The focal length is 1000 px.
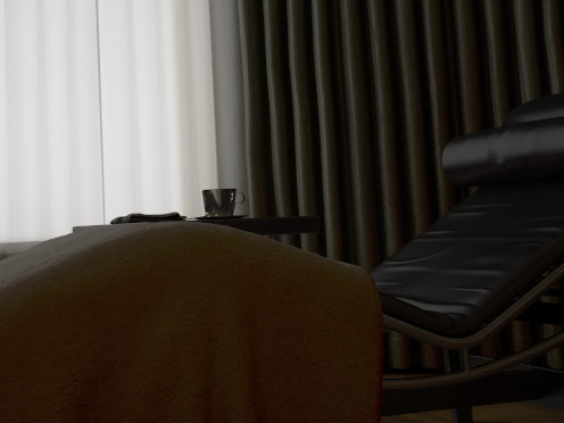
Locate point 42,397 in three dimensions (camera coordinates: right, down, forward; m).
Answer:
(-0.37, 0.29, 1.58)

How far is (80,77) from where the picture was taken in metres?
3.48

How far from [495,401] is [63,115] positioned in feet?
6.09

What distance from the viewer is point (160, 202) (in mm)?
3585

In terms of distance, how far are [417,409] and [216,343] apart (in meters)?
0.67

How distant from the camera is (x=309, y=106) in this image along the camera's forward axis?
3.54 metres

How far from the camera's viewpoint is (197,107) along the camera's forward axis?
3.66 meters

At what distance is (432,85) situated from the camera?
3406mm

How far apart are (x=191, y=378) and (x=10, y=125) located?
6.45 feet

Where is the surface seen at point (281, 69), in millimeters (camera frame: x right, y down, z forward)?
(0, -505, 3584)

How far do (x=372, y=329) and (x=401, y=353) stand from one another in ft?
5.38

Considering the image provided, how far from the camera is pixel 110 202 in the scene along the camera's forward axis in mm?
3543

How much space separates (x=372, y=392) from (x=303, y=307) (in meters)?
0.18

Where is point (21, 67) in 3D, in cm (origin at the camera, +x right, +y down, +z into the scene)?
(-90, -49, 340)

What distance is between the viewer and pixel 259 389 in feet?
5.63

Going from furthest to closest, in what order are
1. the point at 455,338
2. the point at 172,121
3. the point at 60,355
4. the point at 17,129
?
the point at 172,121 → the point at 17,129 → the point at 455,338 → the point at 60,355

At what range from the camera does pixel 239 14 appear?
12.0 feet

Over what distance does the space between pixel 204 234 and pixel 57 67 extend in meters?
1.96

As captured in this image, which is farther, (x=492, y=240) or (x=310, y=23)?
(x=310, y=23)

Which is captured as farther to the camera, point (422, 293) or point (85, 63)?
point (85, 63)

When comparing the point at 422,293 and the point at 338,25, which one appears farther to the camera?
the point at 338,25

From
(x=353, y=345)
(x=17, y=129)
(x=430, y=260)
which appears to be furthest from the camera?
(x=17, y=129)

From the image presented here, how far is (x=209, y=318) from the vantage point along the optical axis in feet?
5.51
